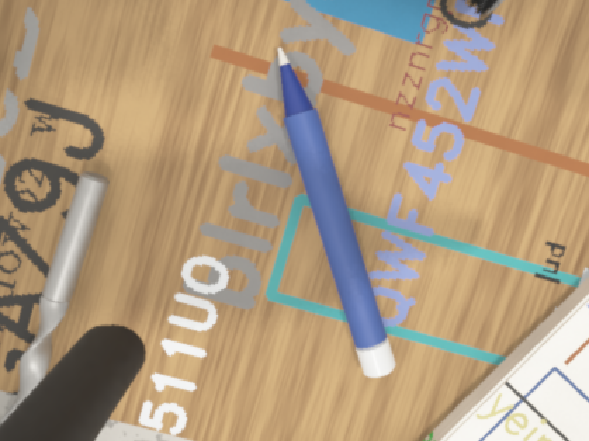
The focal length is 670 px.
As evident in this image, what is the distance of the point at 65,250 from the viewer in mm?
212

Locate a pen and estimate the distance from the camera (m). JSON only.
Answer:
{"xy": [335, 225], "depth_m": 0.205}

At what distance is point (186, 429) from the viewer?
9.05 inches

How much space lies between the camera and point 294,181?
0.214m

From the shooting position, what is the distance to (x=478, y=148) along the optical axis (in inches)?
8.27

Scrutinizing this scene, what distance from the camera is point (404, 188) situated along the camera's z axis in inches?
8.39

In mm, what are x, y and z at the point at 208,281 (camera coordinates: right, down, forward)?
(-27, 19, 221)

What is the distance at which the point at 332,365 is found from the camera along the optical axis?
0.224 m

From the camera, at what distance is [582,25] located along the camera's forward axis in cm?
20.2

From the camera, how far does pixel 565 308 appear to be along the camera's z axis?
214mm
